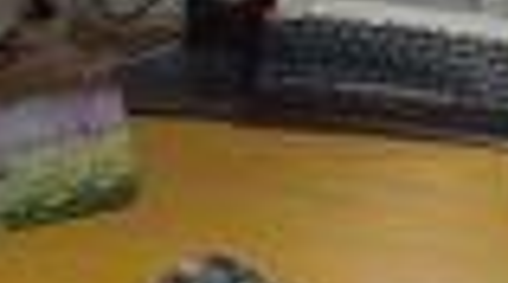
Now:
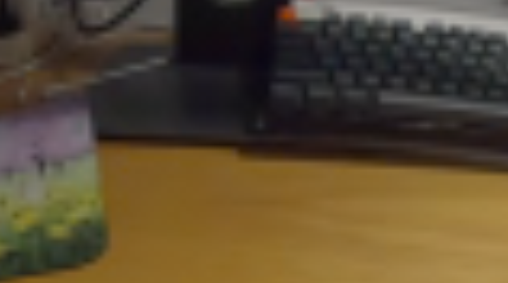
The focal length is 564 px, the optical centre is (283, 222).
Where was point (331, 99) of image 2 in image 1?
[301, 87]
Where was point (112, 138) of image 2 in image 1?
[139, 112]
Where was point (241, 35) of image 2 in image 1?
[236, 29]
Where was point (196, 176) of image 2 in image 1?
[201, 143]
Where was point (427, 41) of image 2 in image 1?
[381, 37]
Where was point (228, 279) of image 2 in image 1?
[224, 217]
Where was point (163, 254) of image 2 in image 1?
[180, 199]
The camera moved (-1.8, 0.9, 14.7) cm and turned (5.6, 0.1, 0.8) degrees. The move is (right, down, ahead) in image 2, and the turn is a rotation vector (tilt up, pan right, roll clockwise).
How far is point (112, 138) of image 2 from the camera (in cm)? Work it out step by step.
In image 1: (139, 112)
Lens distortion: too large to triangulate
Depth ~ 42.2 cm
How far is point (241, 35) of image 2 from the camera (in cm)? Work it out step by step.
In image 1: (236, 29)
Lens distortion: too large to triangulate
Depth ~ 48.4 cm
